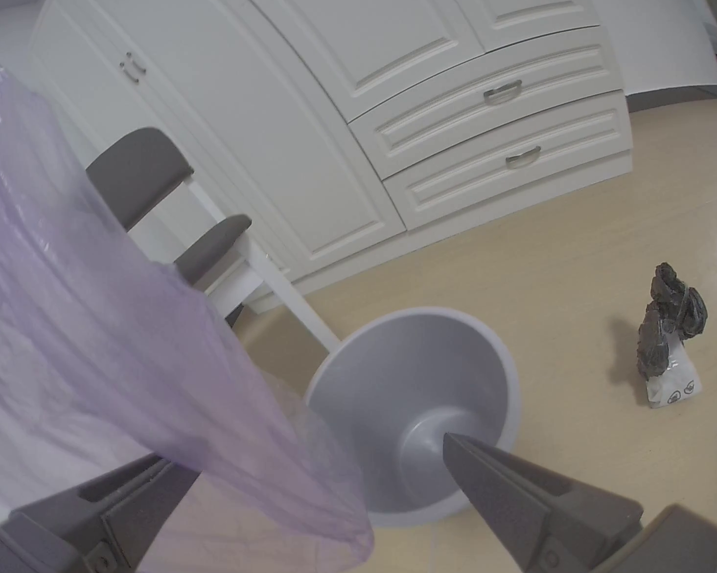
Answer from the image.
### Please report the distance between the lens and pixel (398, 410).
15.3 inches.

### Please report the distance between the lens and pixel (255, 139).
25.8 inches.

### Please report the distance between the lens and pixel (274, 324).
39.1 inches.

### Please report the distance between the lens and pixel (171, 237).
34.5 inches.

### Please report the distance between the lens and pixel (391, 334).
12.8 inches.

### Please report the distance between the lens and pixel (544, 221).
25.2 inches.

